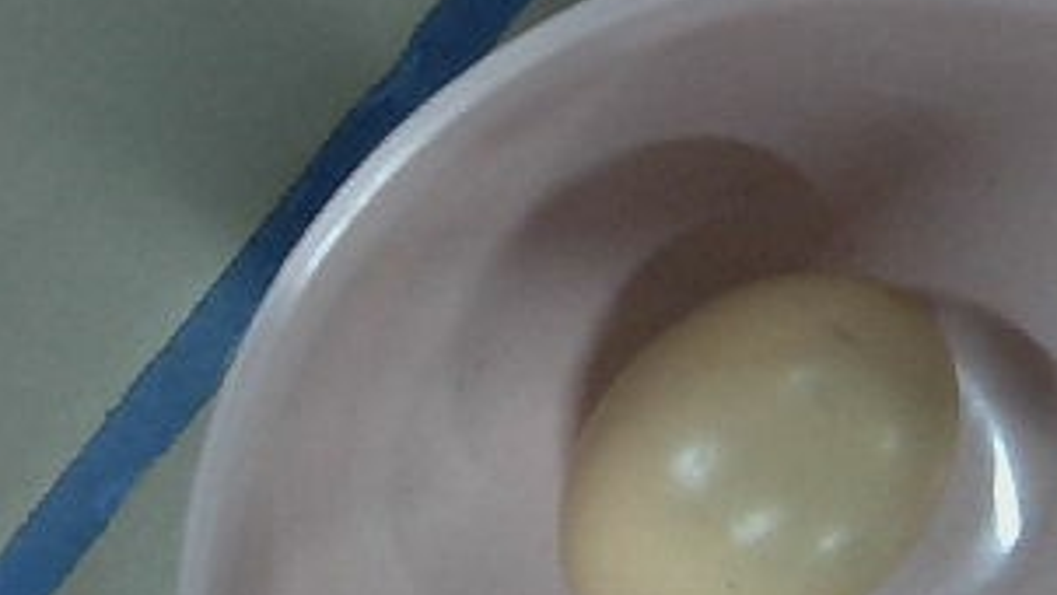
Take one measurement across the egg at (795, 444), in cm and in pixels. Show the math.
Actual size: about 5.5 cm
Opposite edges: (575, 591), (948, 343)
Apparent size = sqrt((948 - 575)^2 + (591 - 343)^2) = 448 px
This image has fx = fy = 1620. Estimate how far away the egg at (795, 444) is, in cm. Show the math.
Distance = focal length * actual size / apparent size = 1620 * 5.5 / 448 = 19.9 cm
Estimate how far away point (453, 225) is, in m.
0.190
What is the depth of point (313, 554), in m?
0.191
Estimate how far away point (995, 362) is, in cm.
21.9
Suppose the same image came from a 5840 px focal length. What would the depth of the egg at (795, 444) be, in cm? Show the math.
Distance = focal length * actual size / apparent size = 5840 * 5.5 / 448 = 71.7 cm
